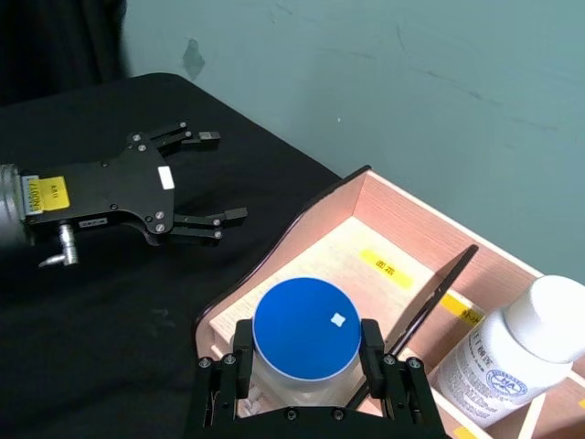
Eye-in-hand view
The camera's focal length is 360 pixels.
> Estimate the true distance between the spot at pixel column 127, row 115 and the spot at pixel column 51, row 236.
0.388 m
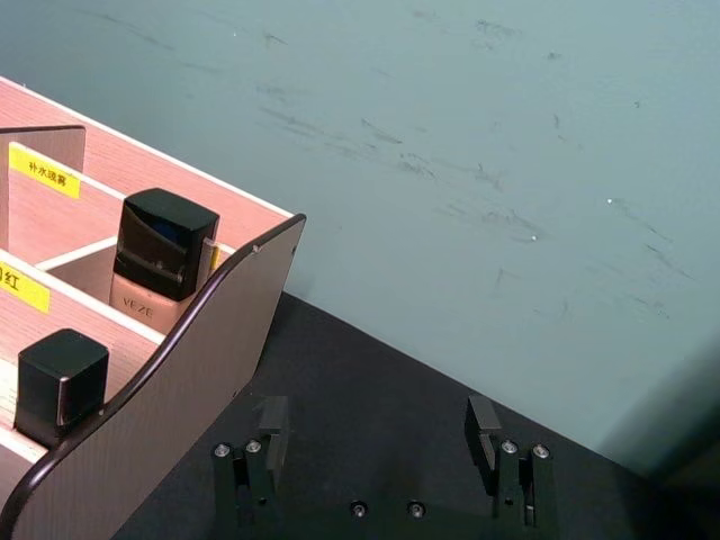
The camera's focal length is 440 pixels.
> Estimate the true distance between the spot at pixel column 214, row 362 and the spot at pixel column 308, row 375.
0.134 m
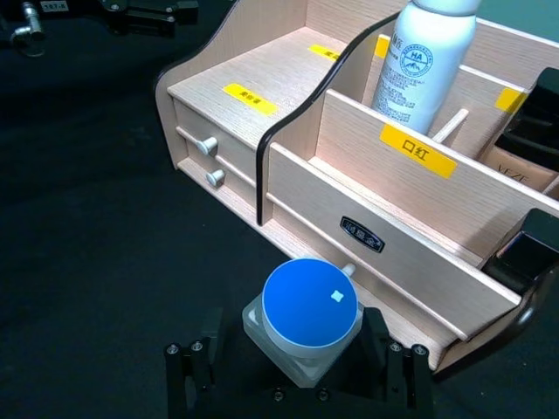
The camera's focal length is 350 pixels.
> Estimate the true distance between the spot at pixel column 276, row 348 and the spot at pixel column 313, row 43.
0.276 m
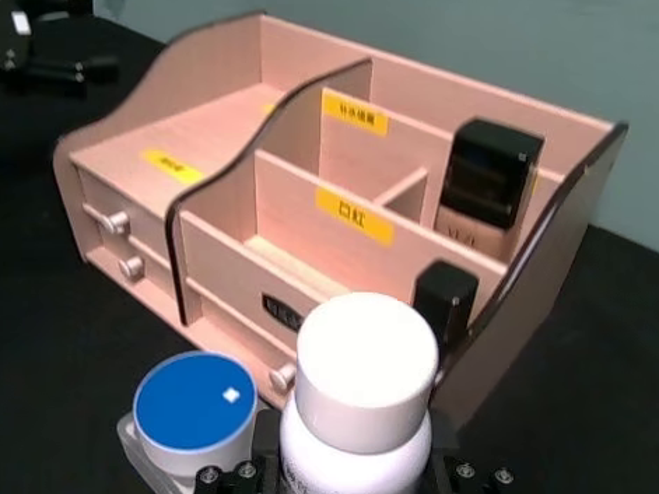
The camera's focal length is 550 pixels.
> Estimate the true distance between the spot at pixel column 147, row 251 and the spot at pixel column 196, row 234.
0.062 m
